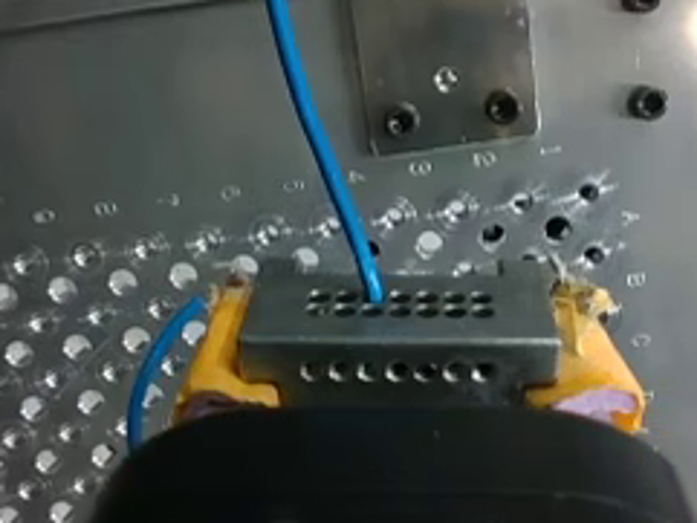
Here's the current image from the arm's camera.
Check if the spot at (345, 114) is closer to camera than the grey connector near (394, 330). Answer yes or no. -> no
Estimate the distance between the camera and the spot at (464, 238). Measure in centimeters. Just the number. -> 29.4
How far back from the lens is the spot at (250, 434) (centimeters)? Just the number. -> 8.7
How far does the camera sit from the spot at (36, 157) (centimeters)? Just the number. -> 28.4
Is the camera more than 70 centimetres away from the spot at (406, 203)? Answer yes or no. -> no
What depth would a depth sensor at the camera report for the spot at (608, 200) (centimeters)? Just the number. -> 28.5
